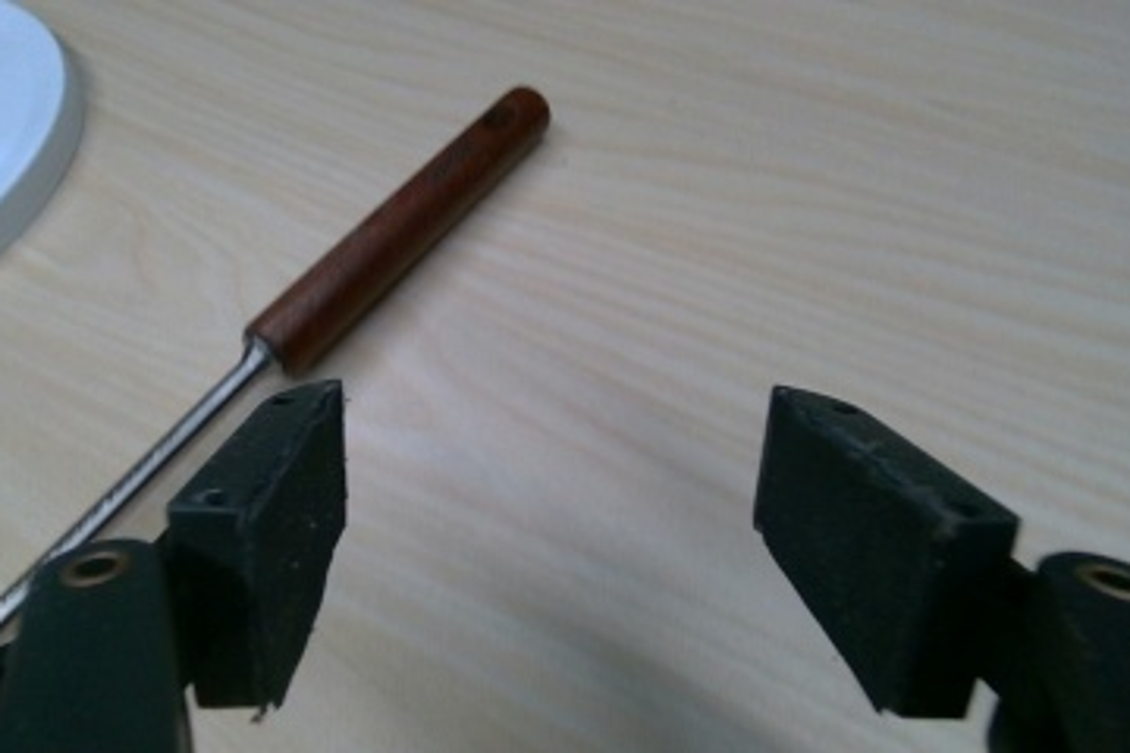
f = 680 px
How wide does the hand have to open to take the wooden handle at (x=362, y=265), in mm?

Approx. 18 millimeters

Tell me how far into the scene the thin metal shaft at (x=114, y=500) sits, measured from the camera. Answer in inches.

Approx. 6.4 inches

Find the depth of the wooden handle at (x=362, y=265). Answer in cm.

Approx. 18.5 centimeters

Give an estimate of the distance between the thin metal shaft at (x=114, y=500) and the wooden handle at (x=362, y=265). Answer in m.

Approx. 0.085 meters

